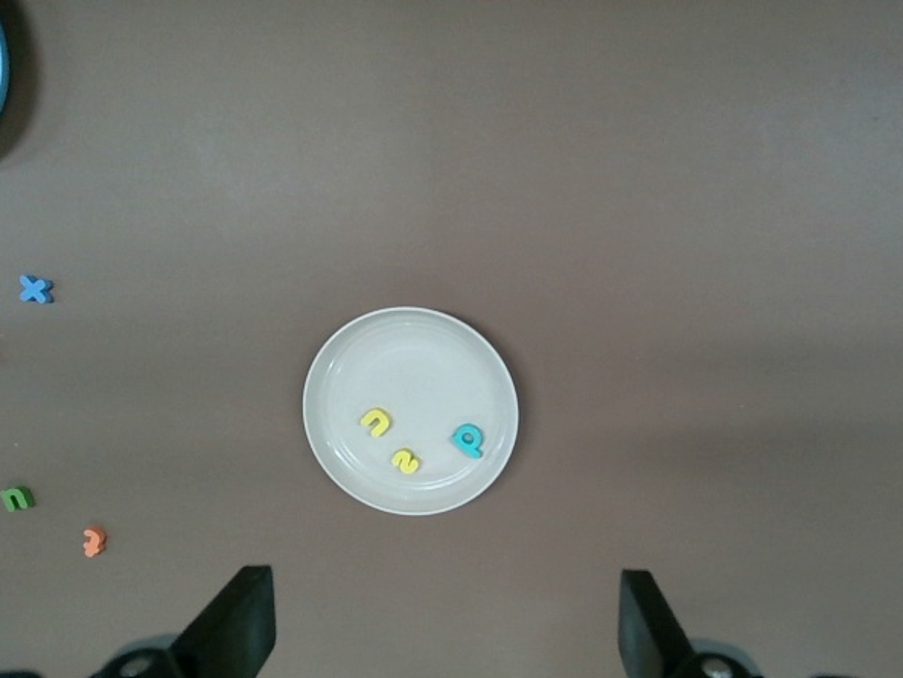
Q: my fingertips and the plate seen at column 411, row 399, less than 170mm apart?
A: No.
